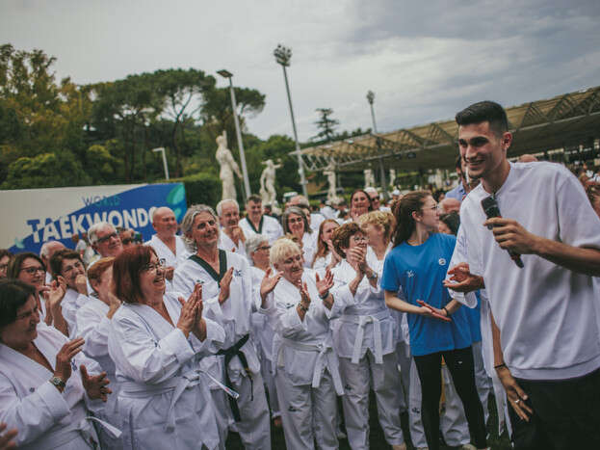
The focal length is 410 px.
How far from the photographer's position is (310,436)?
3810 mm

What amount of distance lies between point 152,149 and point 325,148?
82.1ft

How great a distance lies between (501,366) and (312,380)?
193 cm

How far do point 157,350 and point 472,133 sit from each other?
7.73 ft

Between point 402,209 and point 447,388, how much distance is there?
6.36 ft

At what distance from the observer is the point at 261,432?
386 cm

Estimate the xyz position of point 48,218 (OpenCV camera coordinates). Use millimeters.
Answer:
(-5383, -145, 8834)

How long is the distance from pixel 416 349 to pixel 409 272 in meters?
0.65

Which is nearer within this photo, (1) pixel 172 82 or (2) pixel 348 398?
(2) pixel 348 398

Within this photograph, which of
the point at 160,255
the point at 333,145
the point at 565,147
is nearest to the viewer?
the point at 160,255

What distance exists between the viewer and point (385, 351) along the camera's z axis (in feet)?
13.2

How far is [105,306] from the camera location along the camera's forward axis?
3.84 meters

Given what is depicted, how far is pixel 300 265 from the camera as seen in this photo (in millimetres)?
4016

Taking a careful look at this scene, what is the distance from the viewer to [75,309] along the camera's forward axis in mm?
4287

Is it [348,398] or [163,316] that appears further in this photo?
[348,398]

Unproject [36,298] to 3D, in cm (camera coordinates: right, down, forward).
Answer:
(-178, 49, 279)

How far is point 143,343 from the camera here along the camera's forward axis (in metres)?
2.80

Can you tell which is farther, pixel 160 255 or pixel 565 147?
pixel 565 147

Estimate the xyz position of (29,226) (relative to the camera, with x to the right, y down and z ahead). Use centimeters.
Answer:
(-559, 4, 853)

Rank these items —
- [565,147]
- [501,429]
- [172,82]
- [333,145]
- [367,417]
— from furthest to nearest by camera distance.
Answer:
[172,82], [565,147], [333,145], [367,417], [501,429]

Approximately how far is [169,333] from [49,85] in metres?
34.5

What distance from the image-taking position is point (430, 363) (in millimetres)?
3409

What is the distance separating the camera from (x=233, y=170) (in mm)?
19457
